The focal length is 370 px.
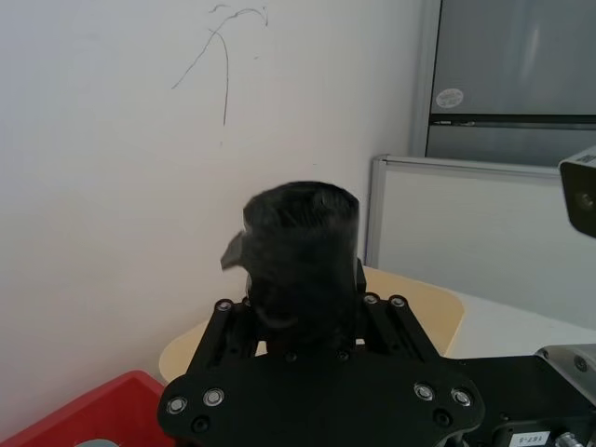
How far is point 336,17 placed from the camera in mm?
548

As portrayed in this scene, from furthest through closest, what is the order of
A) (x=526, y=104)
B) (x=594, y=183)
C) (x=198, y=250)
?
1. (x=526, y=104)
2. (x=198, y=250)
3. (x=594, y=183)

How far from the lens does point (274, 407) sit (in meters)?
0.11

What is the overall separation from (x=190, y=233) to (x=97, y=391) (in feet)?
0.62

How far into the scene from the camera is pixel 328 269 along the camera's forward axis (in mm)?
139

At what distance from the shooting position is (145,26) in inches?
13.35

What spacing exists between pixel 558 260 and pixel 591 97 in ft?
1.14

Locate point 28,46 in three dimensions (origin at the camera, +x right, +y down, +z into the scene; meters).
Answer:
(-0.204, -0.135, 0.275)

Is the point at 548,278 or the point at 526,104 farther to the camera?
the point at 526,104

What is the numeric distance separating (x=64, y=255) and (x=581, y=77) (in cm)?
91.4

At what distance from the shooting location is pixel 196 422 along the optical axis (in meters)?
0.11

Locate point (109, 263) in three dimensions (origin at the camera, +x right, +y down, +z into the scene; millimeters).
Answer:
(-191, 39, 371)

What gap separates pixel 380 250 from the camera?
30.87 inches

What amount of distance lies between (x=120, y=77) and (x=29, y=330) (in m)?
0.24

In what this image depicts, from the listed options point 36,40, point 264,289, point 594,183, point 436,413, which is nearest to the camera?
point 436,413

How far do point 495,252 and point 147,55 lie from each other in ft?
2.09

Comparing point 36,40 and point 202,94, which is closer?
point 36,40

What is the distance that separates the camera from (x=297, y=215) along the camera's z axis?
13.9cm

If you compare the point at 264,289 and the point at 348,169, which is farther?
the point at 348,169

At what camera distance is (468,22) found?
0.78 m

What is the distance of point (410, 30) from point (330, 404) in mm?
806

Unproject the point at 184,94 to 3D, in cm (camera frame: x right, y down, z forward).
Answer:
(-12.0, -13.9, 38.9)

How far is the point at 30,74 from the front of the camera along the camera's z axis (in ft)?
0.92
